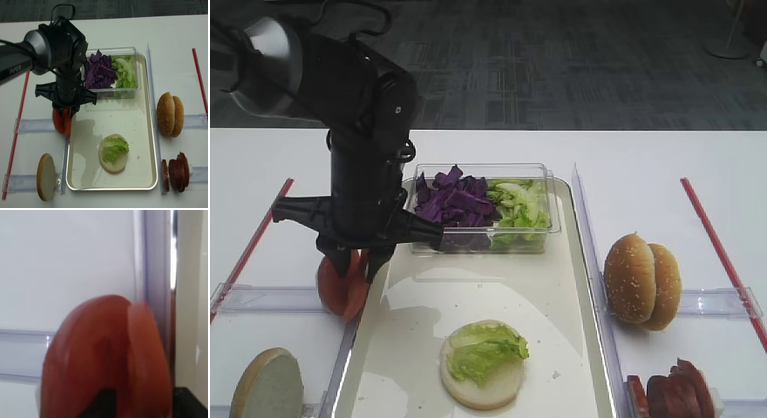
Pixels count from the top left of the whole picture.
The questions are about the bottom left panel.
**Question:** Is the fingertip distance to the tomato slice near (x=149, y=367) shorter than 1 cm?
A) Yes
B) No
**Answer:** B

